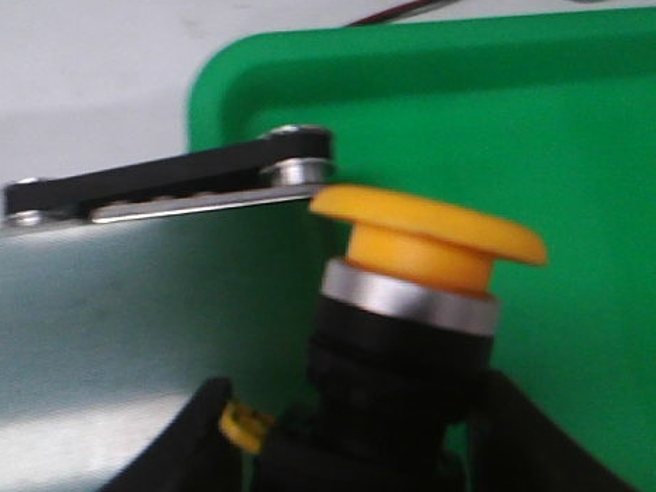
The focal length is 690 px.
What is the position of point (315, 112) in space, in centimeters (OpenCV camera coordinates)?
(-0.6, -6.5, 33.7)

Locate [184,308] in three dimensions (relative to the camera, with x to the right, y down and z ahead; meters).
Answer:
(-0.048, 0.021, 0.236)

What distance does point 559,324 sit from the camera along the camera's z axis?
31.8cm

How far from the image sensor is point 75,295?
234mm

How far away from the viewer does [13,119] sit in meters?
0.324

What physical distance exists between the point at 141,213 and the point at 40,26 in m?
0.149

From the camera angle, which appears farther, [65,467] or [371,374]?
[65,467]

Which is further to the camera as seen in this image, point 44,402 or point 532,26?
point 532,26

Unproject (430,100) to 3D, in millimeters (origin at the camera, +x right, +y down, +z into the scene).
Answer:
(52, -73, 343)

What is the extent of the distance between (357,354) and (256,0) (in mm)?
292

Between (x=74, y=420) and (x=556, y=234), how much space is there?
8.89 inches

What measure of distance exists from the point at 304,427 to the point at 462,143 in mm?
262

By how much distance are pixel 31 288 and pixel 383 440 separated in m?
0.175

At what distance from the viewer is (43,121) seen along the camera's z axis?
0.325 meters

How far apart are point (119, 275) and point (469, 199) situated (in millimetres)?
171

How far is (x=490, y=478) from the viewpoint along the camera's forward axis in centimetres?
8.1

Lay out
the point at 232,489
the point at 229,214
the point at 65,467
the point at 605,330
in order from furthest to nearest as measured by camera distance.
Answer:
the point at 605,330
the point at 229,214
the point at 65,467
the point at 232,489

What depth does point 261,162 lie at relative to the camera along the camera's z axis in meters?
0.258

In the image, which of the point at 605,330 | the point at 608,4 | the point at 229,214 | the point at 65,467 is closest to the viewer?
the point at 65,467

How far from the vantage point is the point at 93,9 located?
0.343 m

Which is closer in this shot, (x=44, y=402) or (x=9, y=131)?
(x=44, y=402)

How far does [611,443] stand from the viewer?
305mm

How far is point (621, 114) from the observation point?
0.349 meters
